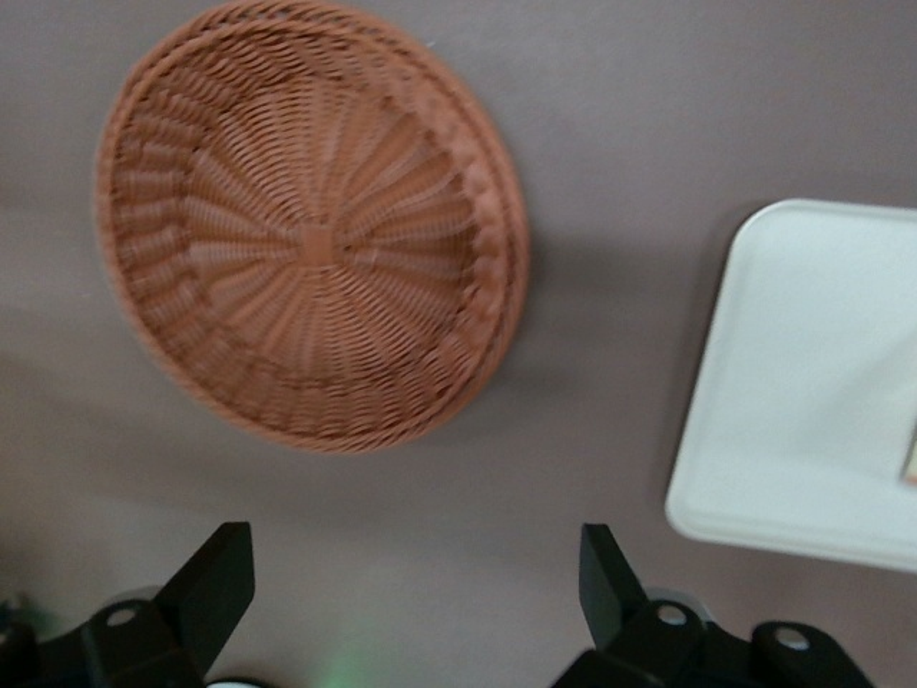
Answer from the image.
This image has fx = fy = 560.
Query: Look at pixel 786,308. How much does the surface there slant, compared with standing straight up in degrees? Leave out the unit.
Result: 90
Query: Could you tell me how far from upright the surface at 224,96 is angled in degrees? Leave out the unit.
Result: 35
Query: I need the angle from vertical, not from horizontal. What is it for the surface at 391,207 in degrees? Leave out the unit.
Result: 89
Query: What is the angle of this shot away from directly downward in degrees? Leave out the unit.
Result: 22
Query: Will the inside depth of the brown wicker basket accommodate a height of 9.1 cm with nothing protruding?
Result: nope
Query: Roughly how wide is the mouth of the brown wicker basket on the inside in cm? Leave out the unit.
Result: 27.5
